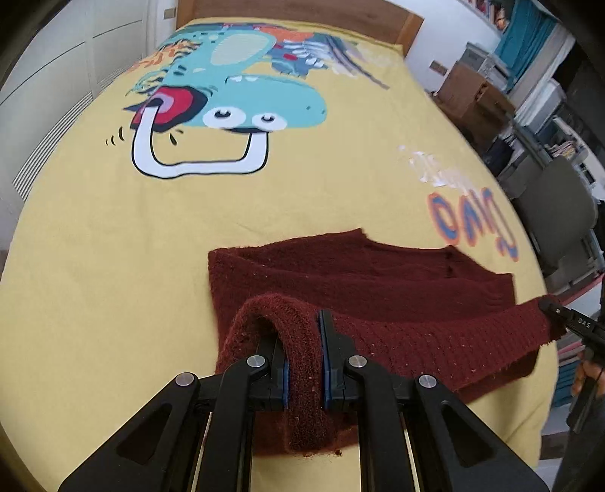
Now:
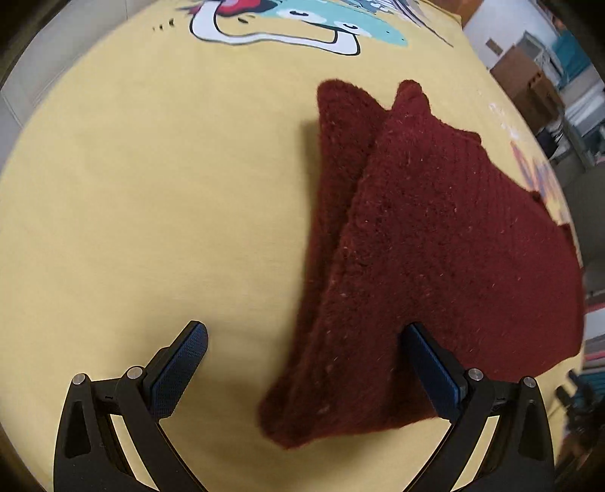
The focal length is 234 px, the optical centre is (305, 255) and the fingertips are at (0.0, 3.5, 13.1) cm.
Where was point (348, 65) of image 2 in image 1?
[250, 191]
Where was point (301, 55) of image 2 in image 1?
[213, 193]
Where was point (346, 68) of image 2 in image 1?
[248, 196]
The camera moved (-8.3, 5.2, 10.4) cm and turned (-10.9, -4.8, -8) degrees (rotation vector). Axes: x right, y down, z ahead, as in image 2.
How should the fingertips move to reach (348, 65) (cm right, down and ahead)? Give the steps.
Same point in image 1: (250, 191)
Lens distortion: too large to triangulate
Estimated depth ≈ 18.8 cm
Right of the camera ≈ 4.6 cm
Down from the camera ≈ -20.5 cm
Offset = (right, down, depth) - fingertips = (4.6, -20.5, 18.8) - (0.0, 3.5, 13.1) = (4.6, -24.0, 5.7) cm
Would the fingertips close on that exact spot? no
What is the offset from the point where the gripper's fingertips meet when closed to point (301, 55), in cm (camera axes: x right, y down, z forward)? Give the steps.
Same point in image 1: (213, 193)
Lens distortion: too large to triangulate
Estimated depth ≈ 18.0 cm
Right of the camera ≈ -0.4 cm
Down from the camera ≈ -21.0 cm
Offset = (right, down, depth) - fingertips = (-0.4, -21.0, 18.0) - (0.0, 3.5, 13.1) = (-0.4, -24.5, 4.9) cm
Would the fingertips close on that exact spot? no
